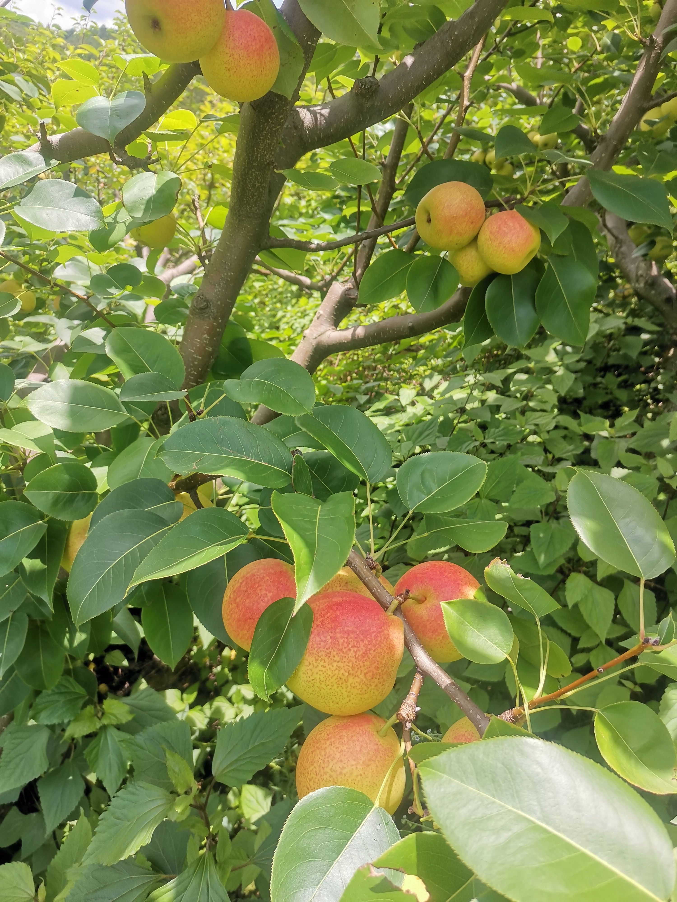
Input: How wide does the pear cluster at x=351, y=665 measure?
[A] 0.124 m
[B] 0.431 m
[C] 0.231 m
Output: [A]
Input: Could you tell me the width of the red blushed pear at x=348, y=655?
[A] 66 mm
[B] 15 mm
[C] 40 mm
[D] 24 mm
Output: [A]
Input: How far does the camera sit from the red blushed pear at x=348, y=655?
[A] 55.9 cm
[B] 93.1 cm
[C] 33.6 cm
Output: [C]
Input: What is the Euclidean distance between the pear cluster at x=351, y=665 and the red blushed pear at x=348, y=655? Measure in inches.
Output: 0.2 in
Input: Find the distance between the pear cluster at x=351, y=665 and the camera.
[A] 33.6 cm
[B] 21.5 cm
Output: [A]
